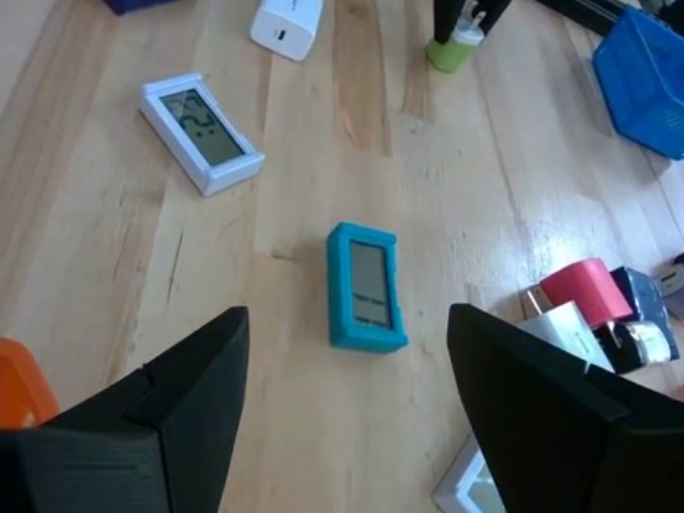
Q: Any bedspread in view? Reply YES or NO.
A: NO
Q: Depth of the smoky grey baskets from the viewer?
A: I can't find the smoky grey baskets in this picture.
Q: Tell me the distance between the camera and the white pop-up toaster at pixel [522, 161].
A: There isn't a white pop-up toaster in this view.
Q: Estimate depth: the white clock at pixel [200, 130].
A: Approximately 23.6 cm
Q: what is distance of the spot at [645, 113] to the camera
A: Approximately 46.8 cm
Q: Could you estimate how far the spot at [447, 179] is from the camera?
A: Approximately 33.2 cm
